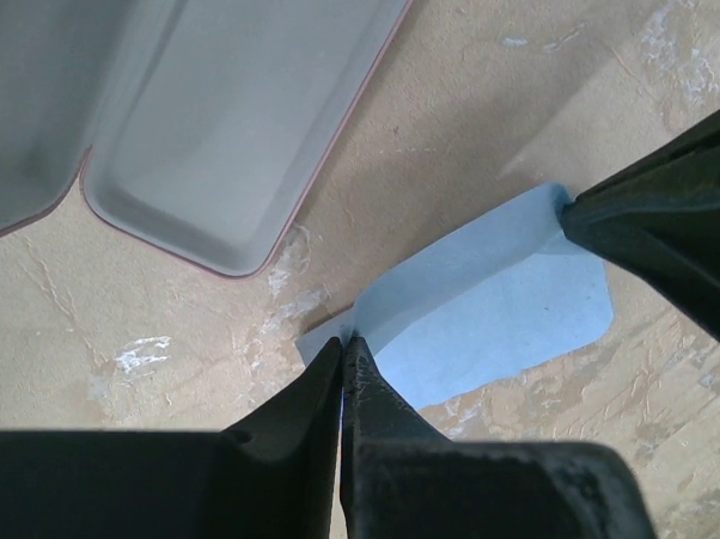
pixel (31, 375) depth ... 19.4 centimetres
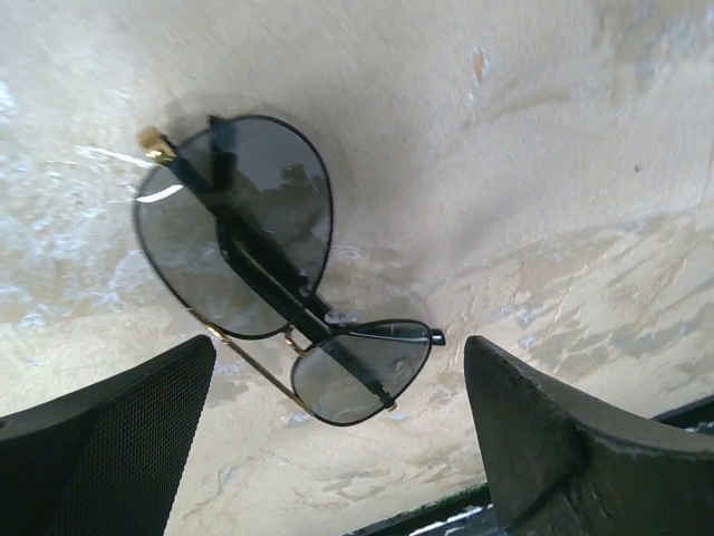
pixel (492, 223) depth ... 15.8 centimetres
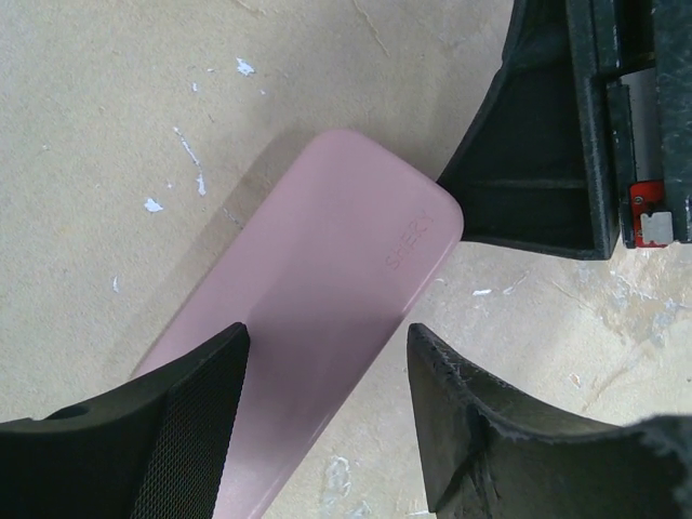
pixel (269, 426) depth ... 15.0 centimetres
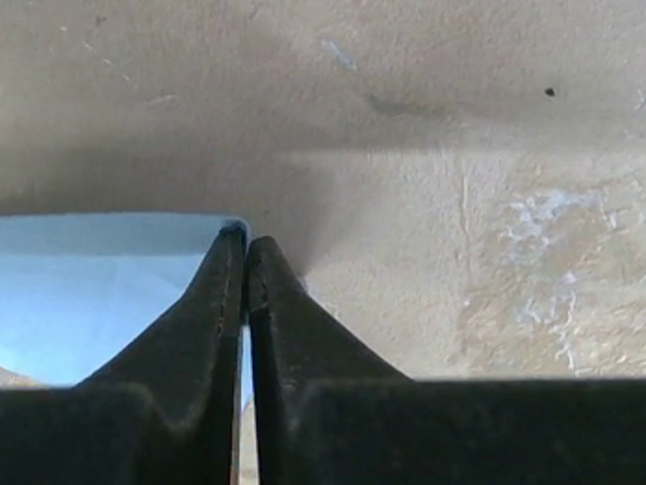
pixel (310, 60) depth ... 15.3 centimetres
